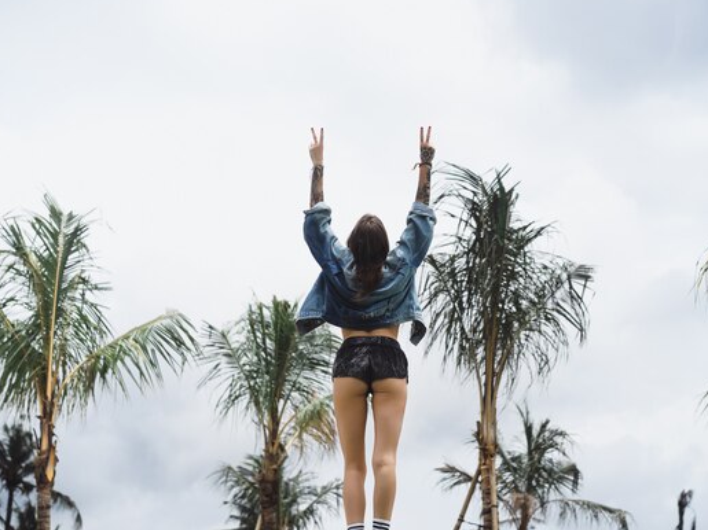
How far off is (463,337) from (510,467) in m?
8.83

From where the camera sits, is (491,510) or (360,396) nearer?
(360,396)

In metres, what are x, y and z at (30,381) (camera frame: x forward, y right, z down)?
(14.52, -3.84, 1.38)

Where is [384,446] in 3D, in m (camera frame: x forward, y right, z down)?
(5.18, 0.13, 0.78)

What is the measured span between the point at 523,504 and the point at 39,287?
10.0 metres

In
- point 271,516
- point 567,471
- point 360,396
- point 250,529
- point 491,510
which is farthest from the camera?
point 250,529

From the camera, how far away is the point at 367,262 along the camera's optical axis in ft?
17.2

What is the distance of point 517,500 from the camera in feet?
68.1

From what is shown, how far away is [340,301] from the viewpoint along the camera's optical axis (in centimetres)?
538

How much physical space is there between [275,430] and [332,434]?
0.91 meters

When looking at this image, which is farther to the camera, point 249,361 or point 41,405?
point 249,361

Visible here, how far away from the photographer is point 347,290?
533 centimetres

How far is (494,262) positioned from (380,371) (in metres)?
7.81

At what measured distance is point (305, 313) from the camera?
5.48 metres

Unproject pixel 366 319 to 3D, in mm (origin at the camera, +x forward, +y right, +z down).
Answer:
(5309, 54, 237)

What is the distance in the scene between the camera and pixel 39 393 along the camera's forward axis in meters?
14.4

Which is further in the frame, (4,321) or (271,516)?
(271,516)

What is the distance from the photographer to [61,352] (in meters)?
14.6

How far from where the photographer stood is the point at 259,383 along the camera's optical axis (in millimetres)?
18670

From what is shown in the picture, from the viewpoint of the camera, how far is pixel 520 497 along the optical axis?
68.1 ft

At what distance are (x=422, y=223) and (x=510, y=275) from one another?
7571 millimetres

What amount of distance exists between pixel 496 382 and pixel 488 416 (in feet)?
1.51

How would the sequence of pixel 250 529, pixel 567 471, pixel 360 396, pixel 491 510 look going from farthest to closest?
pixel 250 529 → pixel 567 471 → pixel 491 510 → pixel 360 396
